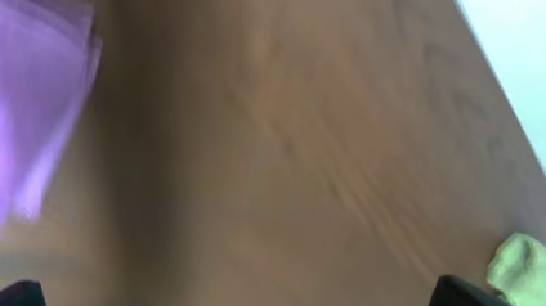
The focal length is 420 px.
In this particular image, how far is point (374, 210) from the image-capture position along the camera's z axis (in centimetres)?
52.7

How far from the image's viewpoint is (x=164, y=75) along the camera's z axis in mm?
330

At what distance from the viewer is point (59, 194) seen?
0.284m

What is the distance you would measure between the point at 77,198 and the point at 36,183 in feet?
0.150

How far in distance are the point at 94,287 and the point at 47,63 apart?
0.599ft

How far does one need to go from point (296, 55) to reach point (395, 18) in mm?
176

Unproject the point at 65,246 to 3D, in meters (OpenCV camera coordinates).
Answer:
(-0.151, 0.068, 0.289)

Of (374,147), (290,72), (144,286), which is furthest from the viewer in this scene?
(374,147)

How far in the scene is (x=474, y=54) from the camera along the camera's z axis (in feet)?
2.167

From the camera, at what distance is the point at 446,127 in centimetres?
62.1

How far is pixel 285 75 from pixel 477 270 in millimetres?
519

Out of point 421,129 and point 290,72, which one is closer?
point 290,72

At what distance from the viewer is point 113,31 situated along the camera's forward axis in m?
0.300

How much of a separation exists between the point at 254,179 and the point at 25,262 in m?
0.205

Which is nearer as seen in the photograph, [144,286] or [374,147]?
[144,286]

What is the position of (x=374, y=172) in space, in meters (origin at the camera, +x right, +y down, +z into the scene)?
(0.120, 0.024, 0.521)

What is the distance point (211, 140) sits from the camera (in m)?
0.365

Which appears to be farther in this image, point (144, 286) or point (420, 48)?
point (420, 48)

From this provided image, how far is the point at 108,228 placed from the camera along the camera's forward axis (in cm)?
30.9

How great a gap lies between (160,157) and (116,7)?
120 millimetres

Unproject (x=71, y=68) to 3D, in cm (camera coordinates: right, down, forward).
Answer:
(-10.7, -4.5, 21.2)

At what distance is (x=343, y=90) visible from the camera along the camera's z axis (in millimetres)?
473

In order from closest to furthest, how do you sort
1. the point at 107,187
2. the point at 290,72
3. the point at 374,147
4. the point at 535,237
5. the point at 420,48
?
1. the point at 107,187
2. the point at 290,72
3. the point at 374,147
4. the point at 420,48
5. the point at 535,237
